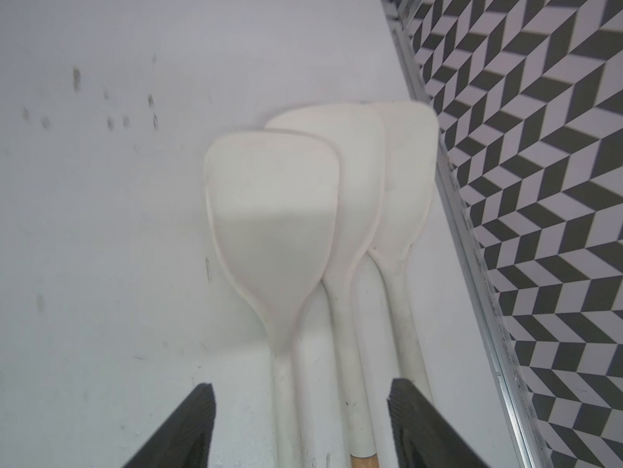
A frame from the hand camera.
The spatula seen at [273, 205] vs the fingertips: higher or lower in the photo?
In the photo, the spatula seen at [273, 205] appears higher than the fingertips.
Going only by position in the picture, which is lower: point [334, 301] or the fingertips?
The fingertips are lower in the picture.
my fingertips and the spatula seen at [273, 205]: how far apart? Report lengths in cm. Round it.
It measures 13 cm.
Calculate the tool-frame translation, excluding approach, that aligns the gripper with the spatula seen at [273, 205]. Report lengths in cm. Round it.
Shift 1 cm to the left and 2 cm up.
